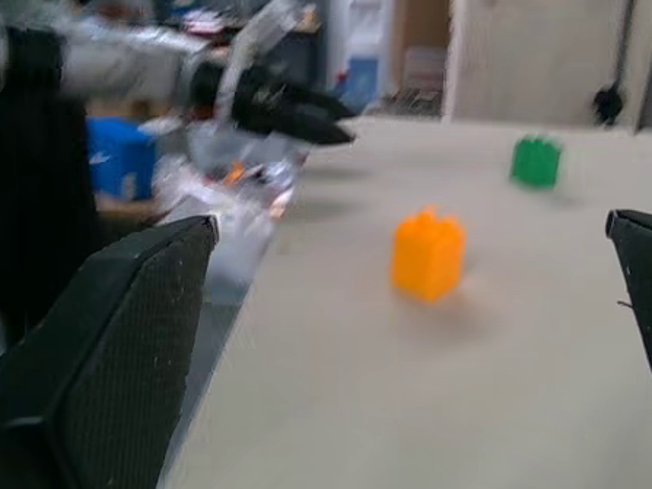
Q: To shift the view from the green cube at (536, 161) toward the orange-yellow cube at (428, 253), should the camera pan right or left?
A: Left.
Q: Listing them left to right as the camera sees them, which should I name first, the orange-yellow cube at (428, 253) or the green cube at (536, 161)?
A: The orange-yellow cube.
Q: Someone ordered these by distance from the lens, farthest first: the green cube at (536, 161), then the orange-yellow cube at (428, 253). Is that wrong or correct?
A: Correct.
